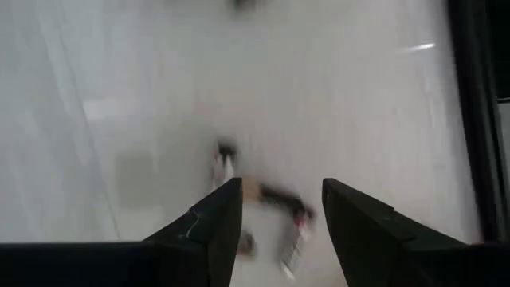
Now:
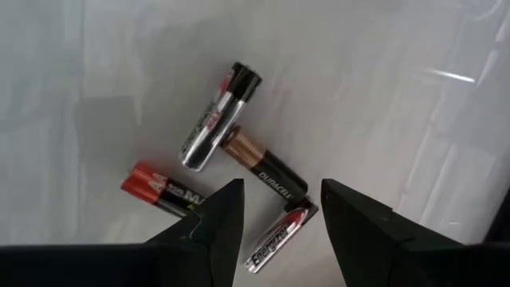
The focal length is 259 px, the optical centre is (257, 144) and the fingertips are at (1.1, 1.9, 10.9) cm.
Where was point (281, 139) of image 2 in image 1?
[269, 171]
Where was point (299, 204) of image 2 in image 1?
[301, 211]
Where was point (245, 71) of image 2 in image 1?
[226, 148]
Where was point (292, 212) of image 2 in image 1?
[299, 222]
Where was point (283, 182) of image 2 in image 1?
[283, 201]
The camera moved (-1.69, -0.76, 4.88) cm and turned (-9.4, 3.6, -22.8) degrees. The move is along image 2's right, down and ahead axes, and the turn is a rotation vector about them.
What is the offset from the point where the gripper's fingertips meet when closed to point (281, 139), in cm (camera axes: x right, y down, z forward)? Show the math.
In image 1: (269, 171)
Lens distortion: small
With the camera's turn undone = (269, 171) rotated by (9.4, -3.6, 22.8) degrees = (250, 129)
Disparity in x = 250 - 281 = -31 px
Pixels from centre = 250 - 257 = -7 px
Depth = (focal length * move right - pixels from centre * move ahead) / disparity = (259 * (-1.69) - (-7) * 4.88) / (-31) = (-437.71 - (-34.16)) / (-31) = -403.55 / (-31) = 13.0 cm
Right of the camera = (x - centre x) * depth / focal length = (281 - 257) * 13.0 / 259 = 1.2 cm
Down from the camera = (y - centre y) * depth / focal length = (139 - 144) * 13.0 / 259 = -0.3 cm
From the fingertips = (right, down, depth) - fingertips = (1.2, -0.3, 13.0) - (1.1, 1.9, 10.9) = (0.1, -2.2, 2.1) cm
Would closing now pinch that exact spot? no
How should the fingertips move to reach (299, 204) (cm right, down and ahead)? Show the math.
In image 1: (301, 211)
Lens distortion: small
With the camera's turn undone = (301, 211) rotated by (9.4, -3.6, 22.8) degrees = (264, 176)
Disparity in x = 264 - 299 = -35 px
Pixels from centre = 264 - 257 = 7 px
Depth = (focal length * move right - pixels from centre * move ahead) / disparity = (259 * (-1.69) - 7 * 4.88) / (-35) = (-437.71 - 34.16) / (-35) = -471.87 / (-35) = 13.5 cm
Right of the camera = (x - centre x) * depth / focal length = (299 - 257) * 13.5 / 259 = 2.2 cm
Down from the camera = (y - centre y) * depth / focal length = (204 - 144) * 13.5 / 259 = 3.1 cm
From the fingertips = (right, down, depth) - fingertips = (2.2, 3.1, 13.5) - (1.1, 1.9, 10.9) = (1.1, 1.2, 2.6) cm
Would closing now pinch that exact spot? no
